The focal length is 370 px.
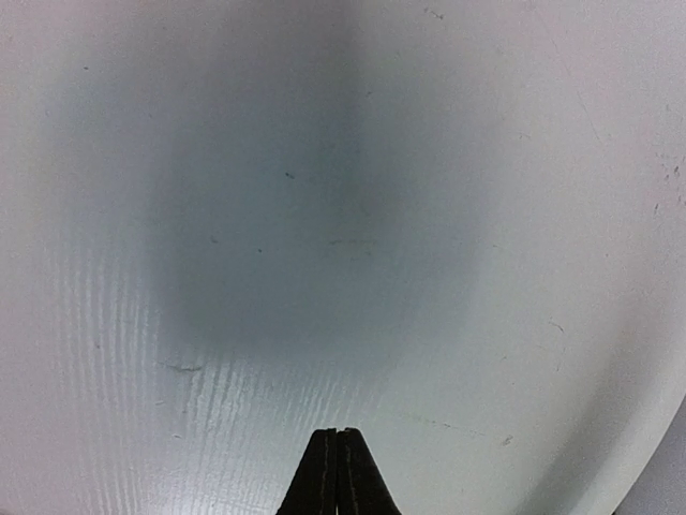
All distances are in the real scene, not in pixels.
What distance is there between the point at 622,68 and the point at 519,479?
227 mm

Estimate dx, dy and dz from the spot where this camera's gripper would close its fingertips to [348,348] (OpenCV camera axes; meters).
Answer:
(0.003, -0.020, 0.034)

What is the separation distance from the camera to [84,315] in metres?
0.107

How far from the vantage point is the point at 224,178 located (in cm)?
10.7

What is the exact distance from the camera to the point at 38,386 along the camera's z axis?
10.8cm

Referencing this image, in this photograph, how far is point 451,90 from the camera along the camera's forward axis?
0.114m

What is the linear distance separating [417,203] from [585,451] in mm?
205

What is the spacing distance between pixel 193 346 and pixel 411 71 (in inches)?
4.62

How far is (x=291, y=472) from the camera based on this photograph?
0.071 metres

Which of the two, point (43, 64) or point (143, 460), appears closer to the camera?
point (43, 64)

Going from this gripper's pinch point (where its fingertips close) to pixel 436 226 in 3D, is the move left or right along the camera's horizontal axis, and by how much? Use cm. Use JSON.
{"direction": "right", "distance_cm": 3.3}

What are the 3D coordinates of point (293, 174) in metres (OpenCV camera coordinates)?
(-0.013, -0.026, 0.111)

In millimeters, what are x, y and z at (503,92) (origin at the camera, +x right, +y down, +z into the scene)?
(62, -61, 118)

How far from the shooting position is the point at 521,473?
0.167m

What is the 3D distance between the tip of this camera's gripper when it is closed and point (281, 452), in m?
0.052

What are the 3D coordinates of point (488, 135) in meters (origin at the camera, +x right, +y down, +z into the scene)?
(0.055, -0.044, 0.120)

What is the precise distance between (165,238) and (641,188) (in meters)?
0.215

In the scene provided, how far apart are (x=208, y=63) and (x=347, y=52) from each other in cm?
4.4

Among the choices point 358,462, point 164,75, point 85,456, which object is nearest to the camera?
point 358,462

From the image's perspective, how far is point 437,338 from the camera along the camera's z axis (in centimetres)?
13.4

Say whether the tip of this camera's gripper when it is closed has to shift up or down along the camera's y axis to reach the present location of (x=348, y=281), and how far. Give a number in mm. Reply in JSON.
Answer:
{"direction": "up", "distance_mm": 43}

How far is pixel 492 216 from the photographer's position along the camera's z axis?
0.127m

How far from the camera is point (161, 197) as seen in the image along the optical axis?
105 millimetres

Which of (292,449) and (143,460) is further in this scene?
(143,460)

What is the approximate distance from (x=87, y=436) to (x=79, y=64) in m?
0.139

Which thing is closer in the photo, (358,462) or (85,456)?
(358,462)

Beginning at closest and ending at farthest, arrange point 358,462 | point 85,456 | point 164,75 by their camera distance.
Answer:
point 358,462, point 164,75, point 85,456
